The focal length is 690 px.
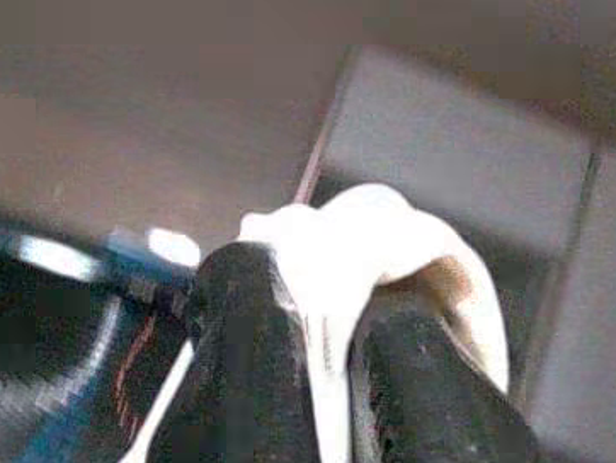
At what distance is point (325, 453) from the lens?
0.238ft

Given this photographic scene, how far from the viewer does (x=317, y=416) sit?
73 mm

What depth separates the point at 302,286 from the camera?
0.272 ft

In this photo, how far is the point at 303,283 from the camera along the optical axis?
3.29 inches

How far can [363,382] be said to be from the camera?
7.2 cm
